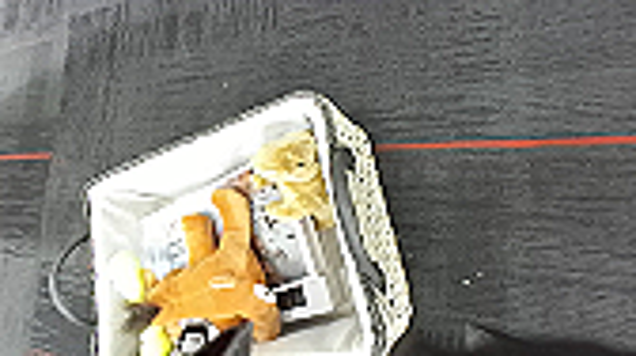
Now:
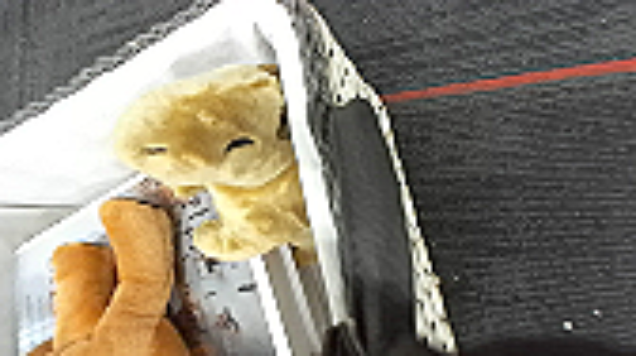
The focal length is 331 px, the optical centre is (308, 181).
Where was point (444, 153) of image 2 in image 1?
[406, 182]
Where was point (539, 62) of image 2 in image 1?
[460, 136]
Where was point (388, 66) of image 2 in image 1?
[377, 128]
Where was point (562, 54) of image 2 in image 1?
[472, 134]
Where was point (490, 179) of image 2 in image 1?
[430, 200]
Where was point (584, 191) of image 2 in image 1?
[478, 210]
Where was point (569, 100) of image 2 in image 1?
[473, 159]
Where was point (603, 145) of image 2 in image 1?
[488, 185]
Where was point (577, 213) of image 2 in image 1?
[474, 221]
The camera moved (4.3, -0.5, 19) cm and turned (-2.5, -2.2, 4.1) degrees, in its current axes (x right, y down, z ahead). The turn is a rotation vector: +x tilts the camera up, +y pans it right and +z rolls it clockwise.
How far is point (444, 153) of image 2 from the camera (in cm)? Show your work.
In image 1: (406, 182)
Lens distortion: small
Without the rotation = (406, 182) rotated by (2.5, 2.2, -4.1) degrees = (419, 160)
Disparity in x = 419 - 444 = -25 px
Pixels from centre = 419 - 308 = 111 px
Depth = (focal length * move right - pixels from centre * move ahead) / disparity = (331 * 4.3 - 111 * 19) / (-25) = (1423.3 - 2109) / (-25) = -685.7 / (-25) = 27.4 cm
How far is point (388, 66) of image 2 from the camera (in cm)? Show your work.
In image 1: (377, 128)
Lens distortion: small
Without the rotation = (377, 128) rotated by (2.5, 2.2, -4.1) degrees = (386, 107)
Disparity in y = 107 - 66 = 41 px
Pixels from centre = 107 - 181 = -74 px
Depth = (focal length * move down - pixels from centre * move ahead) / disparity = (331 * (-0.5) - (-74) * 19) / 41 = (-165.5 - (-1406)) / 41 = 1240.5 / 41 = 30.3 cm
